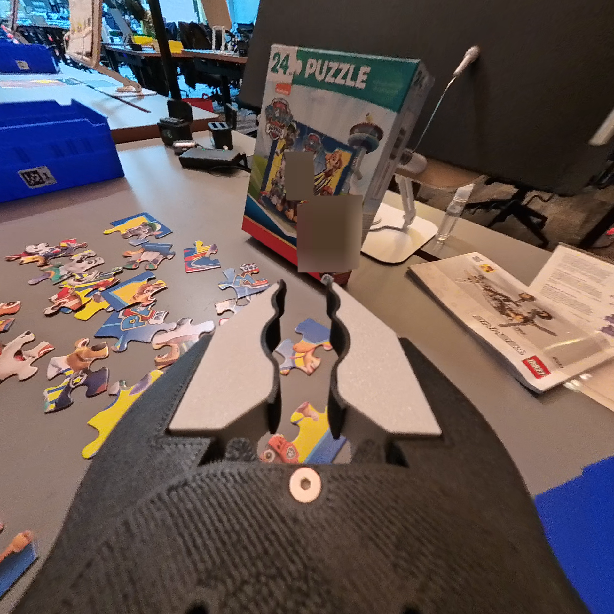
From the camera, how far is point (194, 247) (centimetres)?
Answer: 37.8
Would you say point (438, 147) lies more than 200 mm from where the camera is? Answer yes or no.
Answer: yes
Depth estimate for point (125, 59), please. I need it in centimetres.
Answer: 349.8
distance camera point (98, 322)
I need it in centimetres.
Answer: 27.7
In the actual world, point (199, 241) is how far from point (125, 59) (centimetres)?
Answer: 505.7
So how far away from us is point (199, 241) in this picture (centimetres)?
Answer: 38.8
